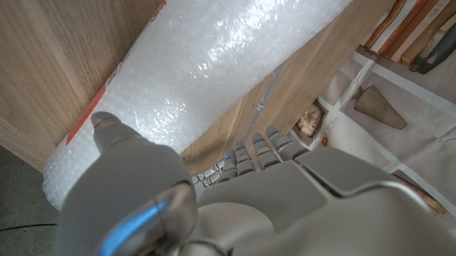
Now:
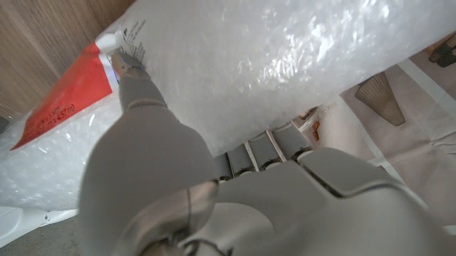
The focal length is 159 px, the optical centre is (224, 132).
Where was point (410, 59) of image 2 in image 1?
[393, 71]
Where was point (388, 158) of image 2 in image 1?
[403, 161]
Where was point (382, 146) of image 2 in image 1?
[393, 151]
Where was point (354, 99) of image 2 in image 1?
[354, 111]
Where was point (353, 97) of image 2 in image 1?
[352, 110]
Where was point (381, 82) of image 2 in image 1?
[374, 93]
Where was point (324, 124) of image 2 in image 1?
[332, 138]
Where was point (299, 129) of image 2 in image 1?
[308, 146]
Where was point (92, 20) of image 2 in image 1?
hidden
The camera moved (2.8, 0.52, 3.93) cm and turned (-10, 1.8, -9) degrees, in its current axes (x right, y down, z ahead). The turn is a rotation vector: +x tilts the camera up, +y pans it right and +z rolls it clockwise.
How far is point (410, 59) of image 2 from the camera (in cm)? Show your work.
In image 1: (393, 71)
Lens distortion: small, but non-square pixels can throw off triangulation
Depth ≈ 33.5 cm
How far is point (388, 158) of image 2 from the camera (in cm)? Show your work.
In image 1: (403, 161)
Lens distortion: small
Corrected for the turn = (403, 161) rotated by (10, -1.8, 9) degrees = (383, 158)
Parallax in x = 383 − 388 = -5 px, too small to triangulate
Depth ≈ 39.7 cm
